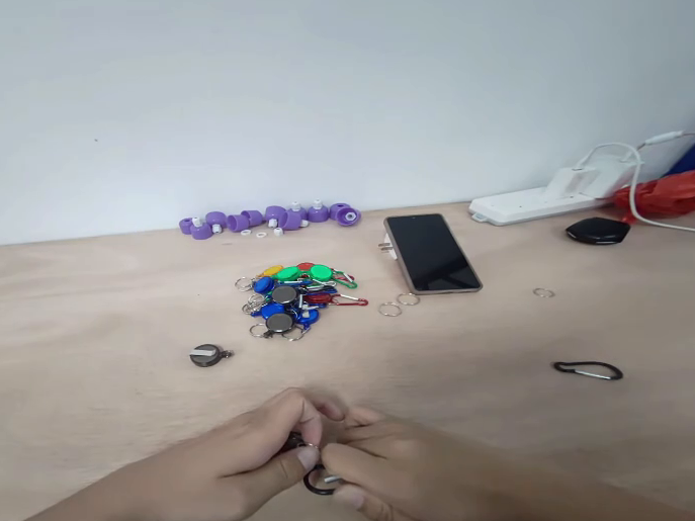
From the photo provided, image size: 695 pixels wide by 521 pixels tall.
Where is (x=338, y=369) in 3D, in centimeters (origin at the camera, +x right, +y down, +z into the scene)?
(-0.8, 14.1, 30.3)

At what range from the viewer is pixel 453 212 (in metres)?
0.641

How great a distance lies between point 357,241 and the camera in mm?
528

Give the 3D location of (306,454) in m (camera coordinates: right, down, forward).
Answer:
(-0.023, 0.161, 0.181)

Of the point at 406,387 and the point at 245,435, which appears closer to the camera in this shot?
the point at 245,435

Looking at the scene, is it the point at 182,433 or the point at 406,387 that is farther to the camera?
the point at 406,387

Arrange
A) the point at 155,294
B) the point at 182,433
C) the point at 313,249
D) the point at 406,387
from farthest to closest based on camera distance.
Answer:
the point at 313,249 → the point at 155,294 → the point at 406,387 → the point at 182,433

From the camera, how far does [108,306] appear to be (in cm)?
35.0

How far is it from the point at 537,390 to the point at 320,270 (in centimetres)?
25.8

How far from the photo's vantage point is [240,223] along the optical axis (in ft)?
1.769

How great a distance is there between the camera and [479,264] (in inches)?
18.59

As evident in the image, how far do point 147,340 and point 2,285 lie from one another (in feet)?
1.117

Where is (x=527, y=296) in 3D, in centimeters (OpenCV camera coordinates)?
(19.5, 5.8, 42.9)

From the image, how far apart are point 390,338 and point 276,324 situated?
12.2cm

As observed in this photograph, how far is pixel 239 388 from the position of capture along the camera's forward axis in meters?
0.269

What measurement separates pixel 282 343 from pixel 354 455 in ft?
0.550

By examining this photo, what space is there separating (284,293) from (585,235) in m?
0.427

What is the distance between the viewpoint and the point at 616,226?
542mm

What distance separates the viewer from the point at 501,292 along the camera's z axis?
1.398ft

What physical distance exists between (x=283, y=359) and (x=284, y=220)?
326mm

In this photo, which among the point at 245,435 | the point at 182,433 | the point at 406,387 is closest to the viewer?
the point at 245,435

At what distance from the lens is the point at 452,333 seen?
1.183 feet
